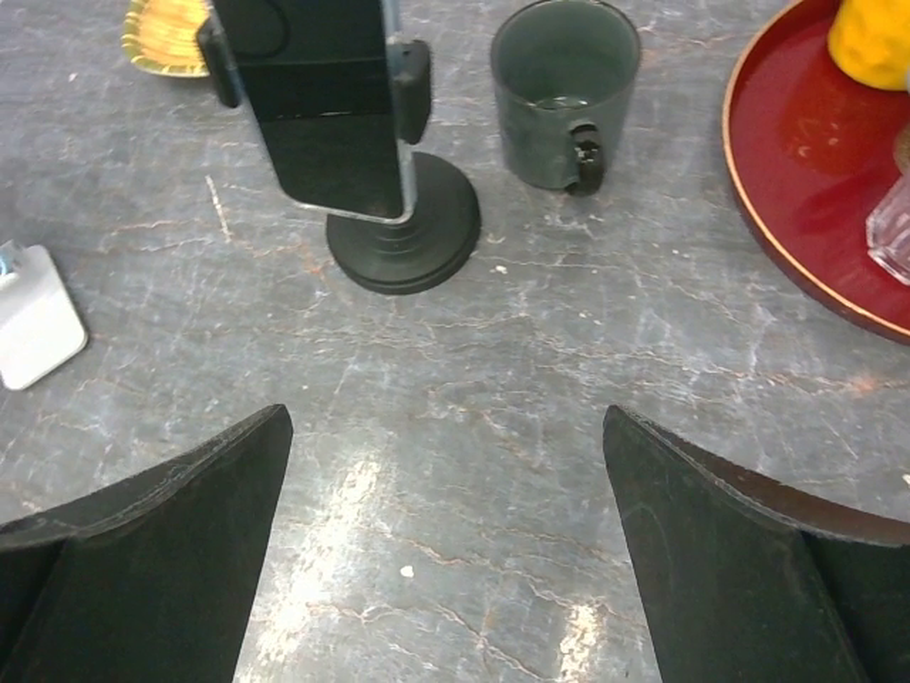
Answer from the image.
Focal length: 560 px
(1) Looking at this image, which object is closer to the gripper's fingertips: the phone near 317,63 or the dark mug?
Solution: phone
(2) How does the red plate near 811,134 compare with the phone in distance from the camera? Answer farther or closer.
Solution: farther
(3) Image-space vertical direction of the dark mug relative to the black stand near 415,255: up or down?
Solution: up
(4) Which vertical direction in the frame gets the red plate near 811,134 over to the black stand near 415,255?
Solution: down
